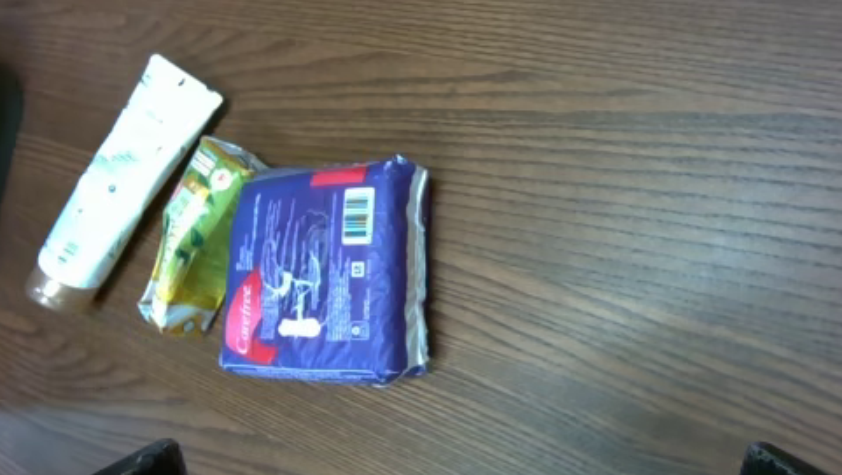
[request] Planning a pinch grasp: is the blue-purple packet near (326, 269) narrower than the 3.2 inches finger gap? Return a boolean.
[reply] False
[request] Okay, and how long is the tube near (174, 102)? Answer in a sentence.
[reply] At its longest, the tube near (174, 102) measures roughly 8.3 inches.
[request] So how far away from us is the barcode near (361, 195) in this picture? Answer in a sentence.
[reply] The barcode near (361, 195) lies at roughly 12.7 inches from the camera.
